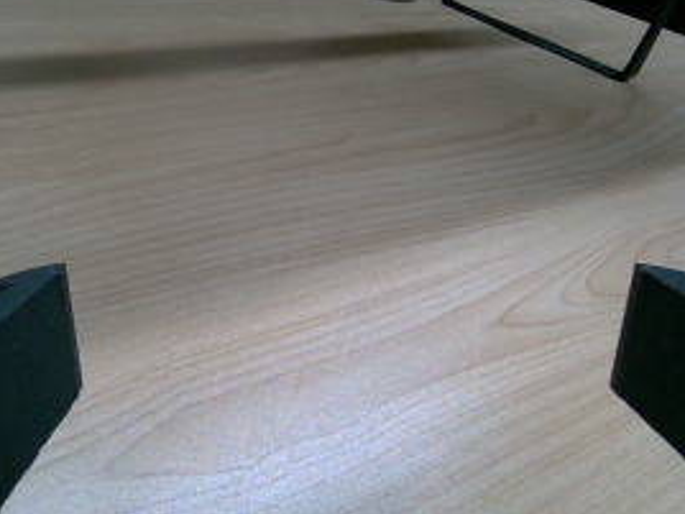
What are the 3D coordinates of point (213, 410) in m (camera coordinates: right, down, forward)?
(-0.026, 0.031, 0.112)

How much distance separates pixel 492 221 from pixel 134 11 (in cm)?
23.7

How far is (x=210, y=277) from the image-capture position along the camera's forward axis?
5.61 inches

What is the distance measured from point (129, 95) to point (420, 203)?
4.95 inches

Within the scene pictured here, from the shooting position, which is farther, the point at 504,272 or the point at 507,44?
the point at 507,44

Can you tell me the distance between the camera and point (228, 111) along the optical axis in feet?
0.724

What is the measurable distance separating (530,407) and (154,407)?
0.082 meters

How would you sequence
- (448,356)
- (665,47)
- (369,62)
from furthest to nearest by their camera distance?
(665,47), (369,62), (448,356)

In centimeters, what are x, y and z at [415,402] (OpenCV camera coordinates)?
(1.6, 3.2, 12.3)

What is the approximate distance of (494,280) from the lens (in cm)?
16.4

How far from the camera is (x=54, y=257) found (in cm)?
13.8

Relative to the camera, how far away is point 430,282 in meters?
0.157

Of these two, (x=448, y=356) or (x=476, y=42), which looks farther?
(x=476, y=42)

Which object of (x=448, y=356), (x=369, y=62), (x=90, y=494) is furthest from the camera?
(x=369, y=62)

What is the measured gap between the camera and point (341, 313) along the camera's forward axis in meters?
0.141

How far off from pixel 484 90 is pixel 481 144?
0.065 meters

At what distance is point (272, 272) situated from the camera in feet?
0.488

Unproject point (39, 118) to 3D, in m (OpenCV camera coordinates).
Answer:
(-0.110, -0.050, 0.192)

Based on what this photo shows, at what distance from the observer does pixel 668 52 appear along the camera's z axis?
1.329 feet

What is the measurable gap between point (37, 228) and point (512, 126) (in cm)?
20.1

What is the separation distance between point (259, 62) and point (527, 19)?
24.8 cm

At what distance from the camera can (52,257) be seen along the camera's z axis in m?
0.138

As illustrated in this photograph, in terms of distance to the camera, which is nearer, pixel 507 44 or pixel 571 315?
pixel 571 315
